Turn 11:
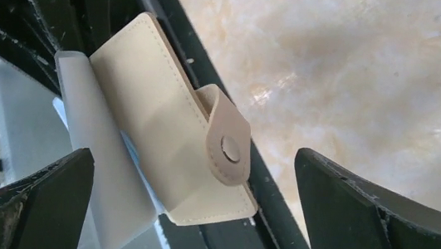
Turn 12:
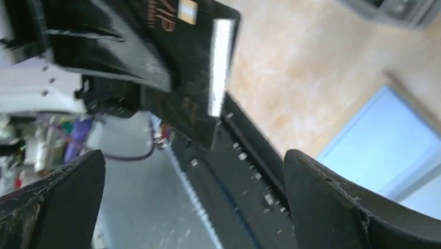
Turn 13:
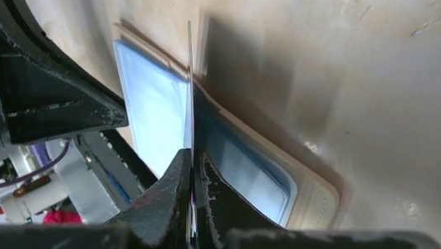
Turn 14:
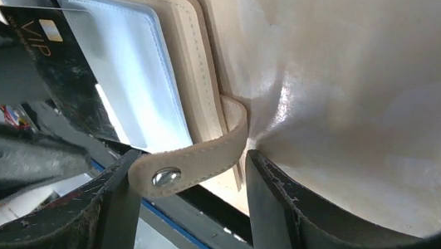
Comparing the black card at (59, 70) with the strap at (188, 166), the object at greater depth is the black card.
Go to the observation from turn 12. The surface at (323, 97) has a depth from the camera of 34.0 centimetres.
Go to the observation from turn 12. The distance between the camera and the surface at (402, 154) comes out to 27.4 centimetres.
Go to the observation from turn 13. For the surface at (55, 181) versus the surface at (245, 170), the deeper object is the surface at (55, 181).
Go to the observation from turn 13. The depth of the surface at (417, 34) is 8.2 centimetres.
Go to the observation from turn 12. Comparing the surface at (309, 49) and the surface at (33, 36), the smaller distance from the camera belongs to the surface at (33, 36).
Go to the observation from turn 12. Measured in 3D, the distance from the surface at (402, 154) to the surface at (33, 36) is 26.6 centimetres.
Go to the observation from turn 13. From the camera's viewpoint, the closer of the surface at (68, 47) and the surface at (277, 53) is the surface at (277, 53).
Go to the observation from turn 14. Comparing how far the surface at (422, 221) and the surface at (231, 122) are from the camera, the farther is the surface at (231, 122).
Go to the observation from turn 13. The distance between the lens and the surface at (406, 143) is 9.7 centimetres.
